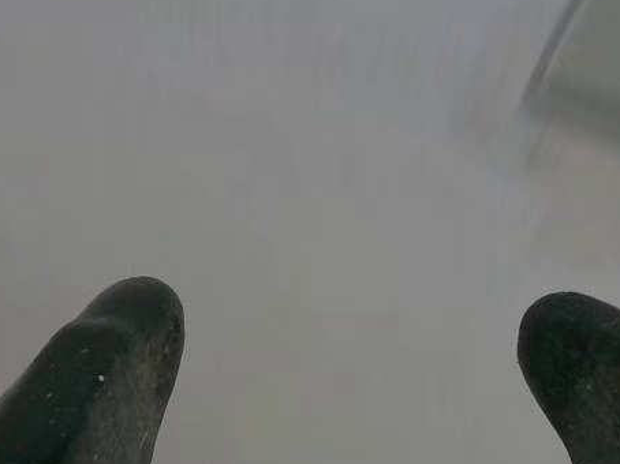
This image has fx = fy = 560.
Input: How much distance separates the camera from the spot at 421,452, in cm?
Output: Its depth is about 28 cm.
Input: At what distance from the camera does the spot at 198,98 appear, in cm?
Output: That's 21 cm.
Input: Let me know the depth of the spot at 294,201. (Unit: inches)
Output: It's roughly 9 in from the lens.
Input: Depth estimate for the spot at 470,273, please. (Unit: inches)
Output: About 9 in from the camera.
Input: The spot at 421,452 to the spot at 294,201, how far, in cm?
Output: roughly 15 cm
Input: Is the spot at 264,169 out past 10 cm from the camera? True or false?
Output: True
